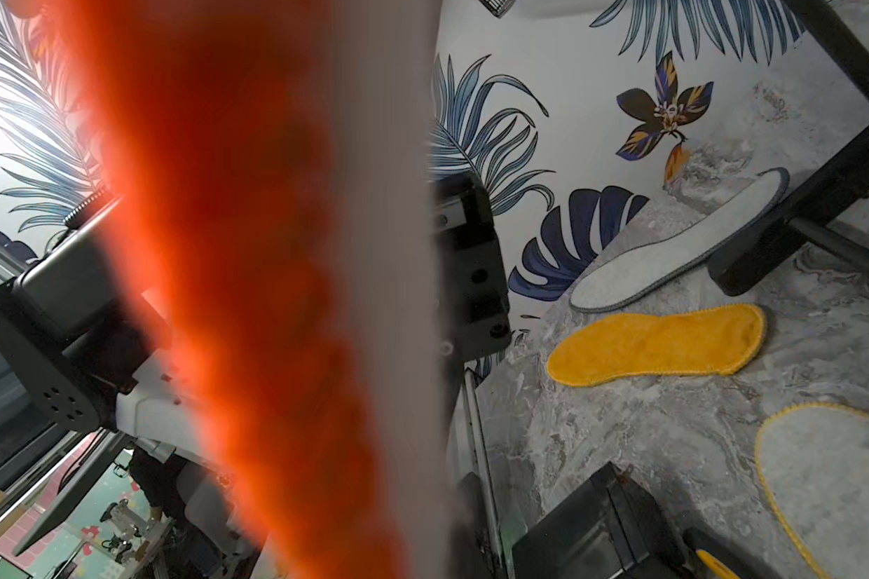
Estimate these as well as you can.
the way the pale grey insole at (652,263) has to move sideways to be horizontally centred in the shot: left.
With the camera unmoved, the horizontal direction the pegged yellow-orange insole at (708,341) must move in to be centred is left.
